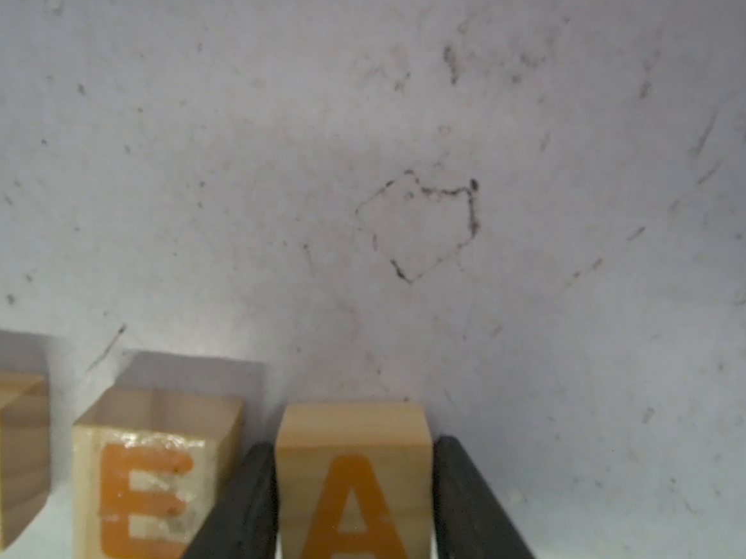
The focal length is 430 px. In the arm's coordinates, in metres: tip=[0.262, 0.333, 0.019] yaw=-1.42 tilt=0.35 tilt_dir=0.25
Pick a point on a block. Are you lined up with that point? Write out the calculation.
Block: at (353, 492)
Spot straight below the gripper: (353, 463)
Offset right in the image ≈ 0.000 m
Offset up in the image ≈ 0.003 m
Image right, in the arm's axes = (cos(yaw), sin(yaw)) = (cos(-1.42), sin(-1.42)) = (0.150, -0.989)
Image up, in the arm's axes = (-sin(yaw), cos(yaw)) = (0.989, 0.150)
Move = offset right × image right + offset up × image up = 0.000 × (0.150, -0.989) + 0.003 × (0.989, 0.150) = (0.003, 0.000) m
Goal = tip + move = (0.262, 0.333) + (0.003, 0.000) = (0.265, 0.333) m
Length of the move = √(0.003² + 0.000²) = 0.003 m
Lined up (within 0.02 m)? 0.003 < 0.02, so yes
